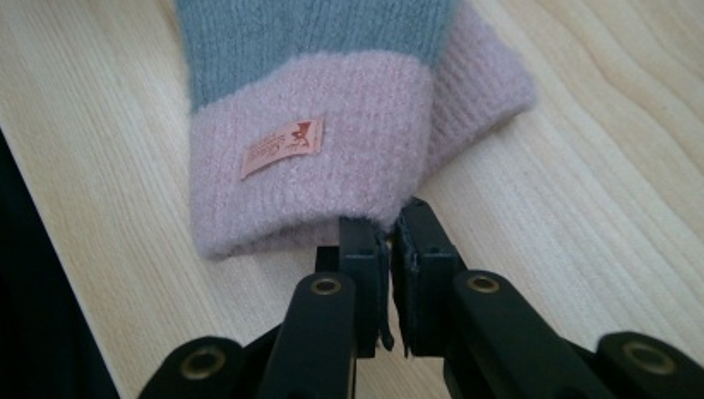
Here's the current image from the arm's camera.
Q: Checking: how far is the surface at (675, 71) from my camera right now? Tell me briefly.
A: I'd estimate 15.1 centimetres.
Q: Camera-to-surface at (41, 91) range? Tell me briefly.
A: Depth: 15.7 centimetres.
Q: Range to the surface at (639, 286)? Tell me briefly.
A: Its depth is about 13.9 centimetres.
